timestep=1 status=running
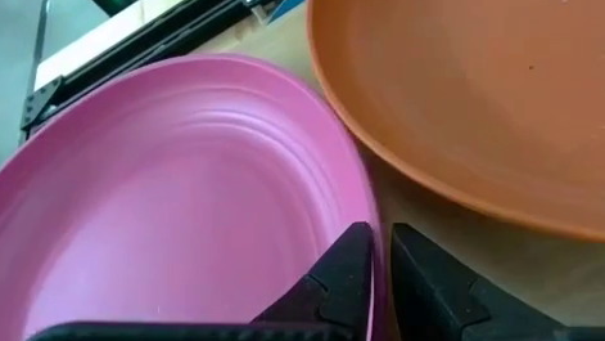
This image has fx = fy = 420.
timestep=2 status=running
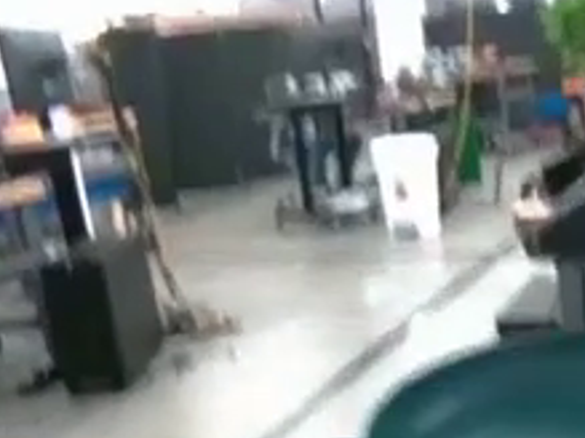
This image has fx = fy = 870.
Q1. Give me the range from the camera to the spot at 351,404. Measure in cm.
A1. ~287.7cm

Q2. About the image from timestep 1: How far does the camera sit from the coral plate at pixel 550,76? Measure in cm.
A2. ~12.3cm

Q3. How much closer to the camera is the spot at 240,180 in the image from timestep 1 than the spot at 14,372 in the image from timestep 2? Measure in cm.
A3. 365.7cm

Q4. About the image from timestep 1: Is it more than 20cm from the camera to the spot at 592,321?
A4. no

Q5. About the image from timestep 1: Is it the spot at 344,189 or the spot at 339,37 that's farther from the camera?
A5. the spot at 339,37

